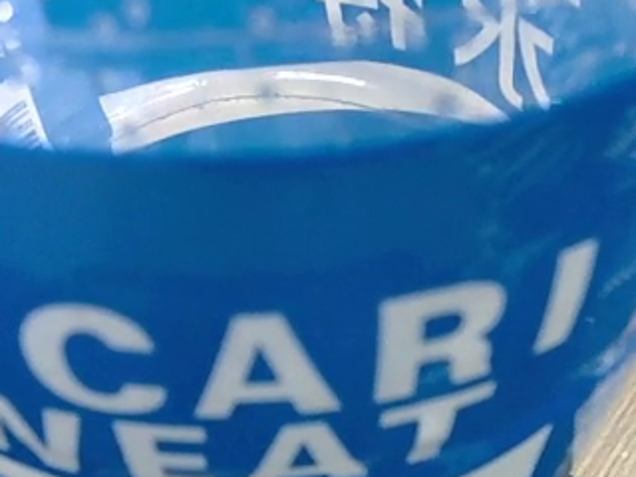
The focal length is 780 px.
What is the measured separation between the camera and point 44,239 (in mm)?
42

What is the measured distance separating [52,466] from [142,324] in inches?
0.67

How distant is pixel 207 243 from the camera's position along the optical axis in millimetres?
41

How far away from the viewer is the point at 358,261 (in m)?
0.043

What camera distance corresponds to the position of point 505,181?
0.145 feet

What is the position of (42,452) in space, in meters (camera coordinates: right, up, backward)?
(-0.019, -0.015, -0.052)

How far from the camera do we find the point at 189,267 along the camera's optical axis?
4.2 centimetres

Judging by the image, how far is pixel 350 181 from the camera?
0.041m

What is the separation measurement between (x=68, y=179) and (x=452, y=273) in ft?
0.071

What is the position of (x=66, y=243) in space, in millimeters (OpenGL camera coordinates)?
(-13, 0, -42)

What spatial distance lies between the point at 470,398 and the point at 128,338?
0.076ft

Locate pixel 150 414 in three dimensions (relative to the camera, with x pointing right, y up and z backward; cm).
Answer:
(-1.0, -1.1, -4.8)

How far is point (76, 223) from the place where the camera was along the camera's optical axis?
0.135 feet

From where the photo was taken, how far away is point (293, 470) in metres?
0.052

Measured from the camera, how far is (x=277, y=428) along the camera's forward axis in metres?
0.049
